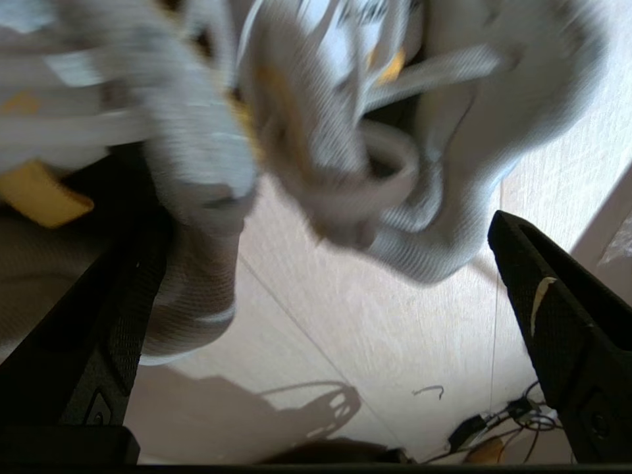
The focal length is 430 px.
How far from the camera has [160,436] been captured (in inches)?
16.19

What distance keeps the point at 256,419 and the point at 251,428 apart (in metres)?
0.02

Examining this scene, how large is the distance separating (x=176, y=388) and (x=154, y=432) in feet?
0.25

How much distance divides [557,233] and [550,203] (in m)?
0.06

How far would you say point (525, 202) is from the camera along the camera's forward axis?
0.40m

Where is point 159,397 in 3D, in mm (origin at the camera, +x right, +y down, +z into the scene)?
(-137, 141, 363)

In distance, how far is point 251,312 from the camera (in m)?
0.34

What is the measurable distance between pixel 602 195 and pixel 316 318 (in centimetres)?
32.7

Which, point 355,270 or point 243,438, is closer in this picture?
point 355,270

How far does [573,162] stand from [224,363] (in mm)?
361

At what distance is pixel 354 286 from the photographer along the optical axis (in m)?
0.37

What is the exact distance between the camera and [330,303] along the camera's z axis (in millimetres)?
378

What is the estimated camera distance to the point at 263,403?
1.485ft

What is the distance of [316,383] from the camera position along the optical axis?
47.2cm

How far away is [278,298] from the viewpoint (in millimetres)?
340

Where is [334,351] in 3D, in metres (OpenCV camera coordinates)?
(0.018, 0.119, 0.442)

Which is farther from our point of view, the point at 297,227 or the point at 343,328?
the point at 343,328

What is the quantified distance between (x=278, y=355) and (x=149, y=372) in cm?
11.9

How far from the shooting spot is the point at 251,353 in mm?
377

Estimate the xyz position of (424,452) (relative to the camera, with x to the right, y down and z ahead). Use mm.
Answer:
(233, 462, 913)
